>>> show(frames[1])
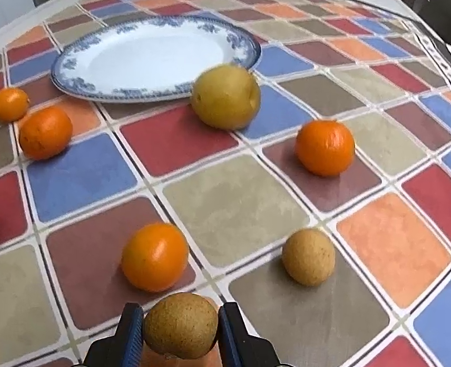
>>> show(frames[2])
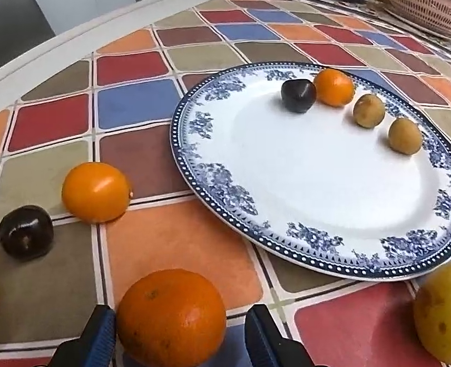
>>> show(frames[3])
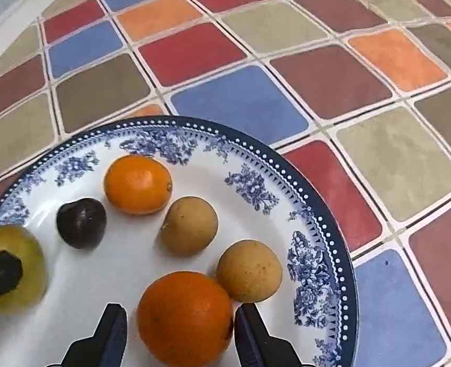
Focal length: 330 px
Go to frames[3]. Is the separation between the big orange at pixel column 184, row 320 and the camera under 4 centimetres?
Nope.

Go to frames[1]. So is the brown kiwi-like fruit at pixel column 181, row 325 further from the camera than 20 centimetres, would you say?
Nope.

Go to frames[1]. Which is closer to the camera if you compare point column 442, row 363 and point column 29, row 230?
In the comparison between point column 442, row 363 and point column 29, row 230, the closer to the camera is point column 442, row 363.

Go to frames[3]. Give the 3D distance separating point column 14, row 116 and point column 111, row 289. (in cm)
The Euclidean distance from point column 14, row 116 to point column 111, row 289 measures 18.1 centimetres.

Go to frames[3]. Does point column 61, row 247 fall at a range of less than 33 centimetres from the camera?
Yep.

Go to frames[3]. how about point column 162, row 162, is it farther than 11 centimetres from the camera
Yep.

